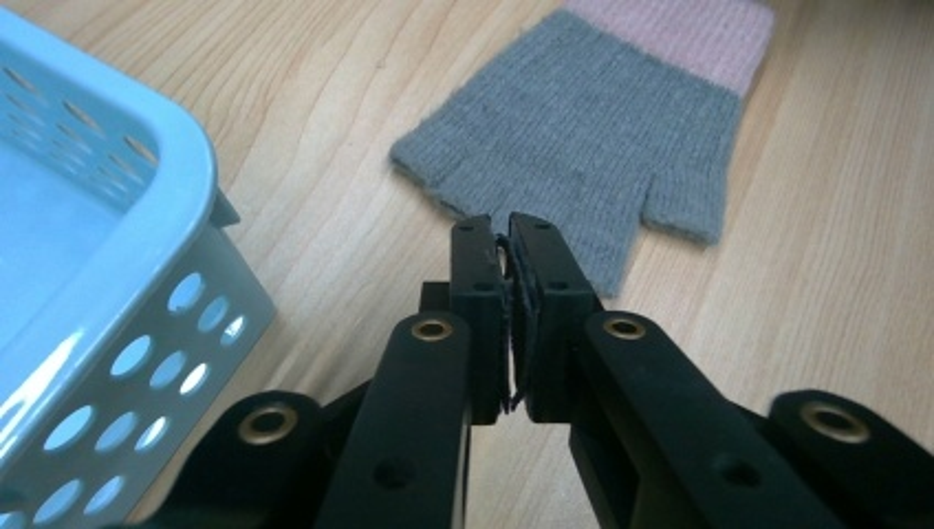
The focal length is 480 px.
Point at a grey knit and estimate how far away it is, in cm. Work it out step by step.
Location: (578, 137)
Endpoints: (467, 84), (720, 222)
Span in the image = √((720 − 467)² + (222 − 84)²) = 288 px
True span ≈ 10.8 cm
Distance = focal length × true span / span in the image = 480 × 10.8 / 288 = 18.0 cm
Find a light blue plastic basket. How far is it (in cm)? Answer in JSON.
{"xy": [137, 305], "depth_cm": 6.7}
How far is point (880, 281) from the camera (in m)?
0.17
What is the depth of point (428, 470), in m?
0.05
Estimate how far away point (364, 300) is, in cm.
15.4
